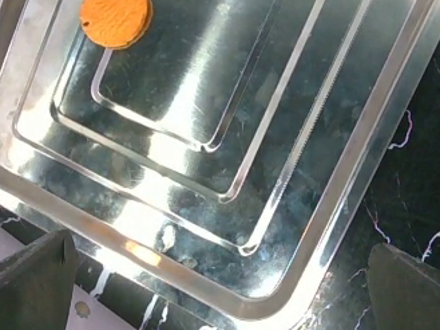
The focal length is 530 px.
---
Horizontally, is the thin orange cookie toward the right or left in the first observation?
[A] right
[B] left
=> B
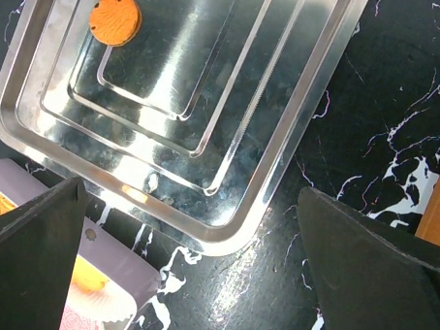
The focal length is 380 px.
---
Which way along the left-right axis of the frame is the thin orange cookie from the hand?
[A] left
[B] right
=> A
